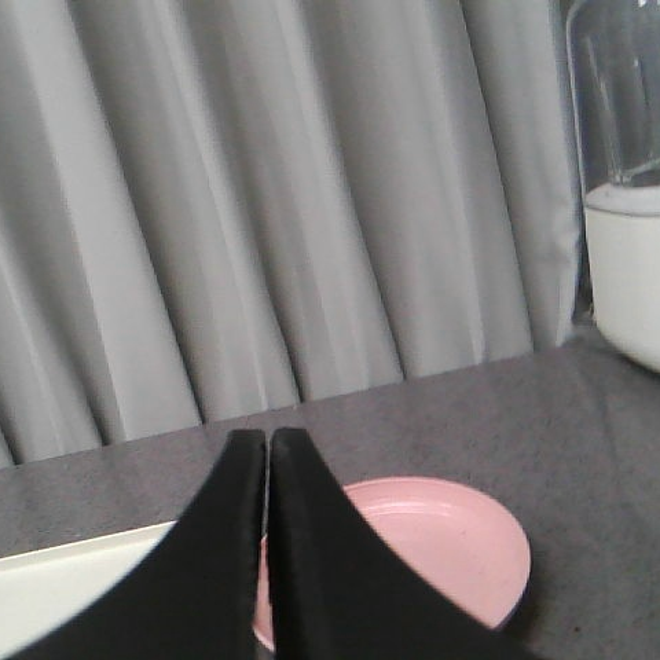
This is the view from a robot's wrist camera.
**Question:** What forward distance along the approach axis separates the fingertips from the pink plate? A rough figure will do.
**Answer:** The pink plate: 31 cm.

**Question:** What planar nudge makes the fingers point straight at the pink plate? A rough figure will do.
**Answer:** The move is 14 cm right and 27 cm down.

